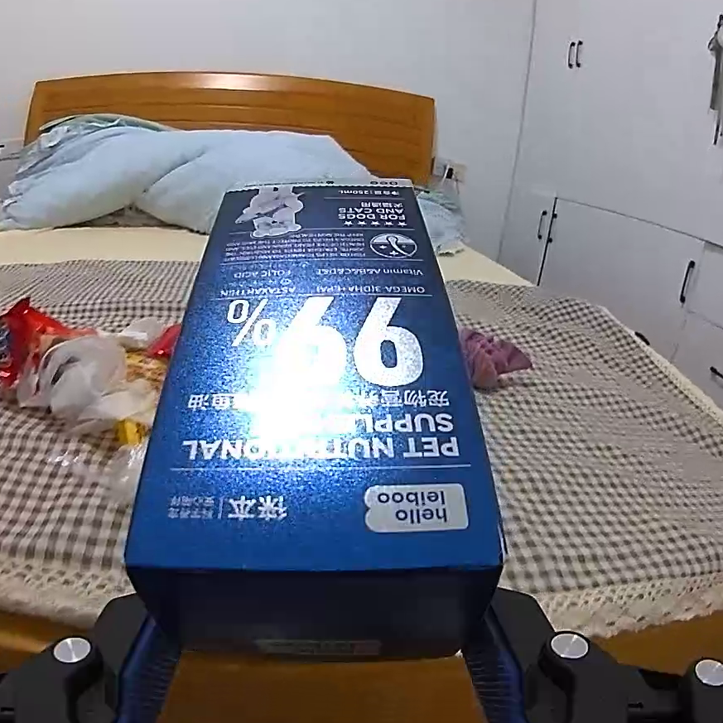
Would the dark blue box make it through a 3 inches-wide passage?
Yes
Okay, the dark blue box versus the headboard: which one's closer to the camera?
dark blue box
